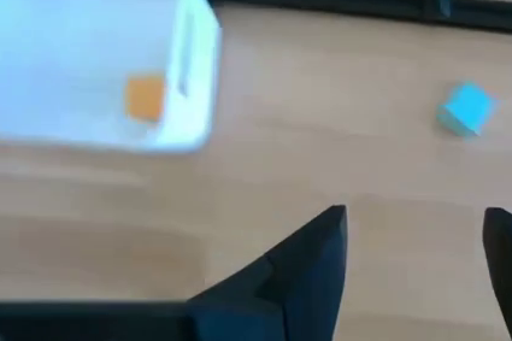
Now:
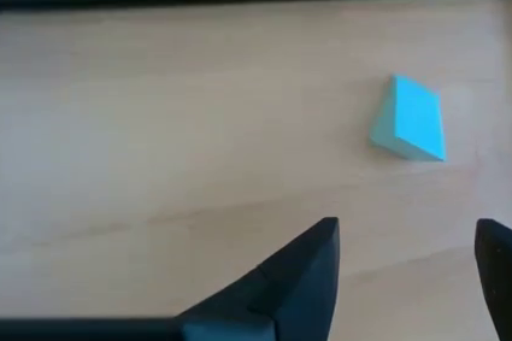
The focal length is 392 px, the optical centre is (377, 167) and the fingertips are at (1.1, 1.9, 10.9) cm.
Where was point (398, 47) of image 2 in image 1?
[471, 64]
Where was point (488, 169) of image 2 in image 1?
out of view
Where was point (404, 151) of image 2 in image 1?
[457, 129]
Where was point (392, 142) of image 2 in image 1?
[450, 123]
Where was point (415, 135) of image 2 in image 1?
[468, 121]
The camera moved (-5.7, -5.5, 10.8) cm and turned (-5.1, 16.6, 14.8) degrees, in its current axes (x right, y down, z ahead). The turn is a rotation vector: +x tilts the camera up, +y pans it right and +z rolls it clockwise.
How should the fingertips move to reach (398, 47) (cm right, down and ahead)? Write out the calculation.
Same point in image 1: (471, 64)
Lens distortion: small
With the camera's turn undone = (471, 64) rotated by (5.1, -16.6, -14.8) degrees = (324, 22)
Disparity in x = 324 - 398 = -74 px
Pixels from centre = 324 - 377 = -53 px
Depth = (focal length × move right - pixels from centre × move ahead) / disparity = (392 × (-5.7) - (-53) × 10.8) / (-74) = (-2234.4 - (-572.4)) / (-74) = -1662 / (-74) = 22.5 cm
Right of the camera = (x - centre x) × depth / focal length = (398 - 377) × 22.5 / 392 = 1.2 cm
Down from the camera = (y - centre y) × depth / focal length = (47 - 167) × 22.5 / 392 = -6.9 cm
Offset = (right, down, depth) - fingertips = (1.2, -6.9, 22.5) - (1.1, 1.9, 10.9) = (0.1, -8.8, 11.6) cm
Is that point where the fingertips would close? no
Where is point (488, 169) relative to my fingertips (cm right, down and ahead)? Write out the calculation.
Same point in image 1: out of view, so can't triangulate
Depth by eye ≈ 24.2 cm
Right of the camera = (x - centre x) × depth / focal length = (488 - 377) × 24.2 / 392 = 6.9 cm
Down from the camera = (y - centre y) × depth / focal length = (169 - 167) × 24.2 / 392 = 0.1 cm
Offset = (right, down, depth) - fingertips = (6.9, 0.1, 24.2) - (1.1, 1.9, 10.9) = (5.8, -1.8, 13.3) cm
Is that point where the fingertips would close? no
